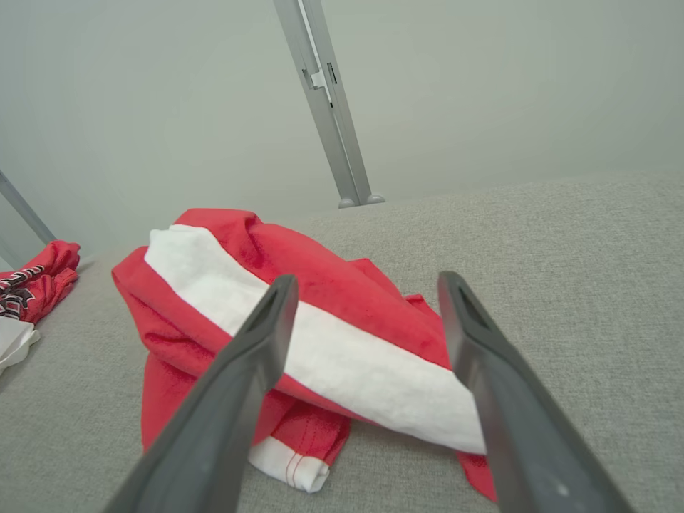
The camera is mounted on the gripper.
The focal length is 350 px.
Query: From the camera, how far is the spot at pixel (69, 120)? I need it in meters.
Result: 0.850 meters
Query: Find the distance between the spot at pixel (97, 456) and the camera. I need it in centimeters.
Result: 24.2 centimeters
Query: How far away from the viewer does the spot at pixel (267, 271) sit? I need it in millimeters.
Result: 212 millimeters
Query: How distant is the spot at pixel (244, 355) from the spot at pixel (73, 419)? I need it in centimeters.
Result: 29.1 centimeters
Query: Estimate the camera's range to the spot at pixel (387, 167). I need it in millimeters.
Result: 713 millimeters
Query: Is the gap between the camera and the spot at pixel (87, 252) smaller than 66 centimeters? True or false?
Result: false
